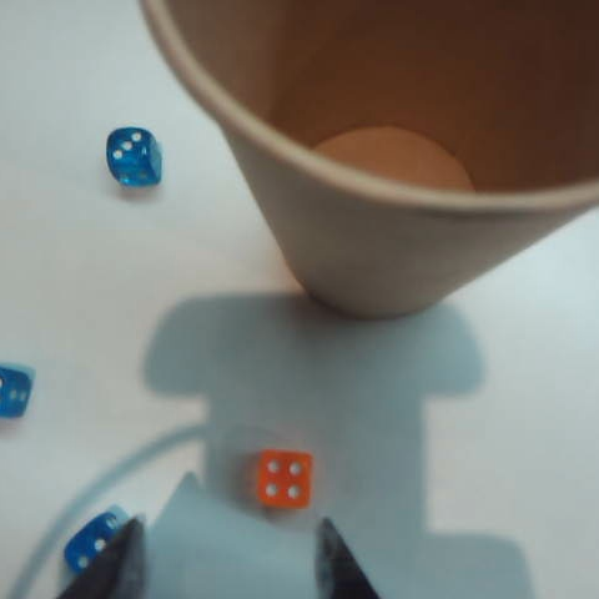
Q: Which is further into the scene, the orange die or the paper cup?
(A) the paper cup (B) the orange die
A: A
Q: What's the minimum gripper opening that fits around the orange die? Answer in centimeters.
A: 1.2 centimetres
